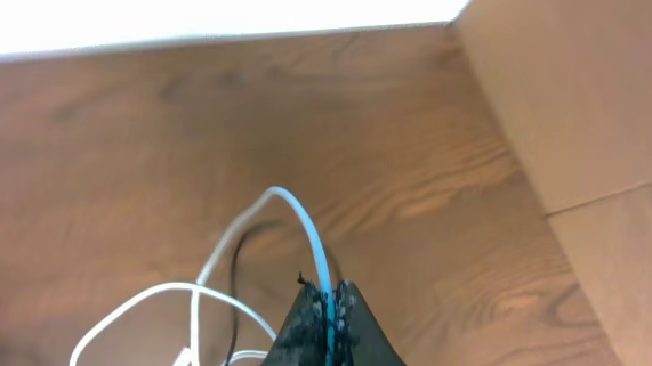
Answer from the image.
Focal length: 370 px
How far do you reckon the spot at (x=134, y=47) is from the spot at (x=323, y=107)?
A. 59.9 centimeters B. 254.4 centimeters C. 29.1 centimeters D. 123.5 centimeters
C
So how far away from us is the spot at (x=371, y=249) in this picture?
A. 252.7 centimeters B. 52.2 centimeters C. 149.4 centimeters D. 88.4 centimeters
B
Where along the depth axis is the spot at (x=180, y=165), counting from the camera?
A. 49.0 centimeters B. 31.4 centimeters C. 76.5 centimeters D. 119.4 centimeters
A
